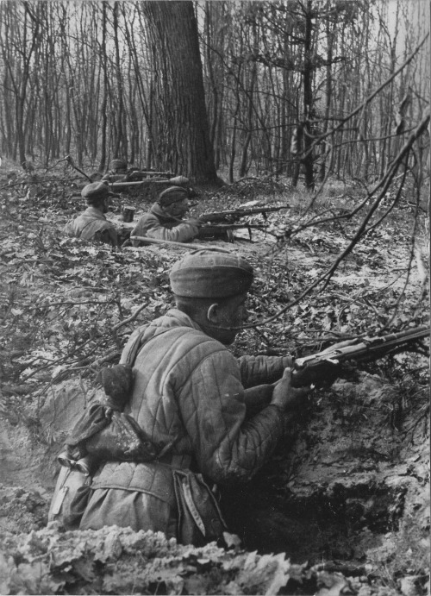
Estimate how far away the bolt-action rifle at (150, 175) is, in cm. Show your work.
Endpoints: (127, 172), (174, 176)
True span ≈ 34.8 cm
Span in the image = √((174 - 127)² + (176 - 172)²) = 47 px
Focal length ≈ 650 px
Depth = focal length · true span / span in the image = 650 · 34.8 / 47 = 481.3 cm
